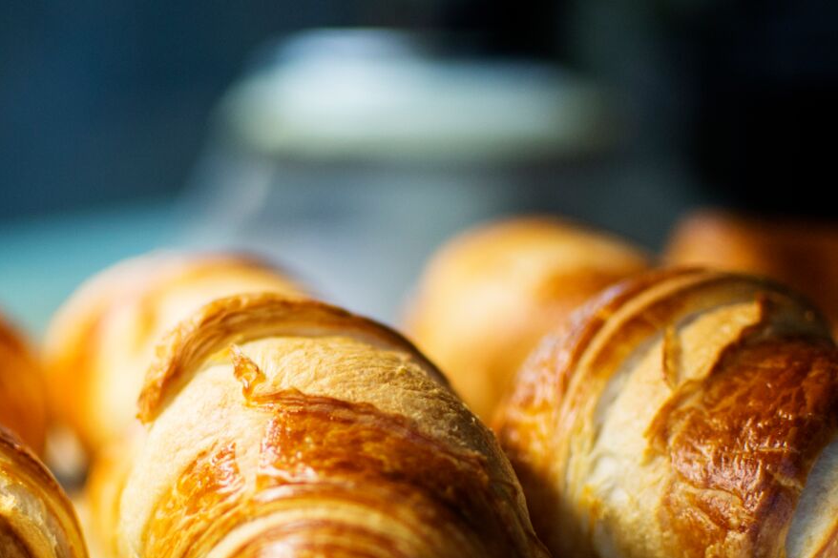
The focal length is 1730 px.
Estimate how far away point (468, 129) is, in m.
0.477
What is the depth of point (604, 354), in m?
0.239
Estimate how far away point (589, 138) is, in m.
0.503
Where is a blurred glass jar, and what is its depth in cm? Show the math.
Location: (409, 160)
Edges: (200, 167), (671, 171)
Apparent span = √((671 - 200)² + (171 - 167)²) = 471 px
True span ≈ 13.5 cm
Depth = focal length × true span / apparent span = 1730 × 13.5 / 471 = 49.6 cm
